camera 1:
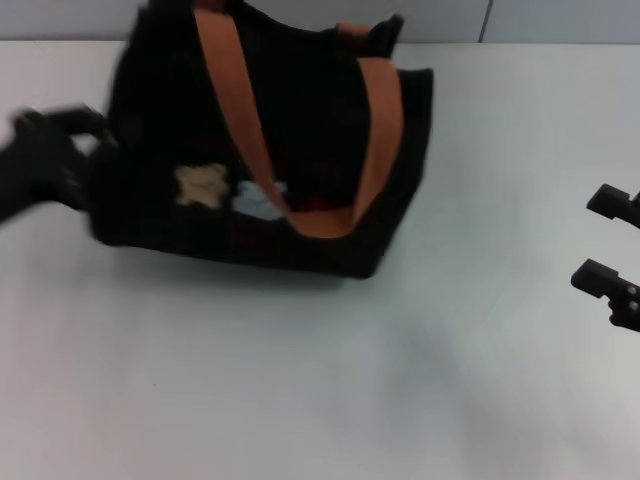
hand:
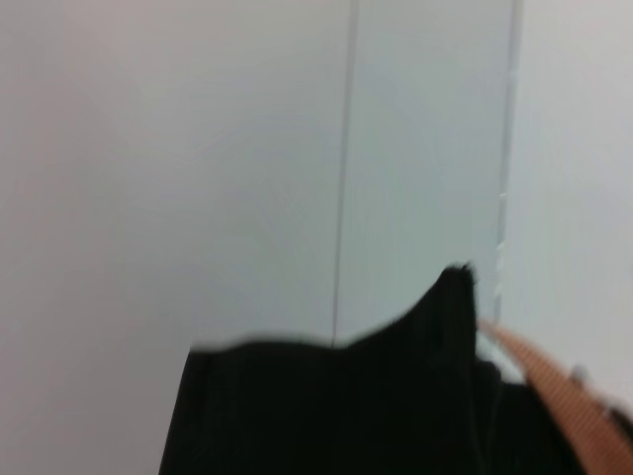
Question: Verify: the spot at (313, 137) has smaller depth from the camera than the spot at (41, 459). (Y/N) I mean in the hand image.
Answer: N

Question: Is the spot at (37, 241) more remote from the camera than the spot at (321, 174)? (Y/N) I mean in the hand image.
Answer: N

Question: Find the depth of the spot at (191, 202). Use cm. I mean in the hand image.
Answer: 54.5

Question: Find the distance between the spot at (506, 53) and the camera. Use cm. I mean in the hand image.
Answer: 70.1

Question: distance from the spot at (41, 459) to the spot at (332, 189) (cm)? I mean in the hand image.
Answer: 35.6

